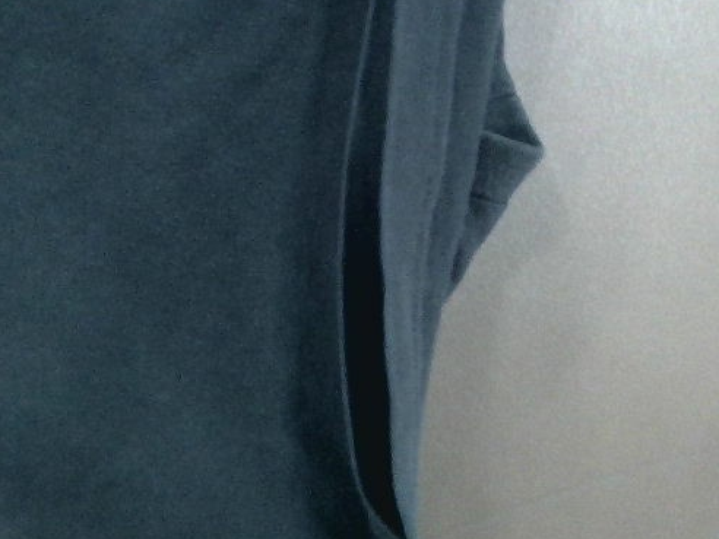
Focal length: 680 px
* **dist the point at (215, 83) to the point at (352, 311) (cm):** 6.4
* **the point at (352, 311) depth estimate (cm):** 15.9
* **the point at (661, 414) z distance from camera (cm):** 17.5
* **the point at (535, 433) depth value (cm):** 17.2
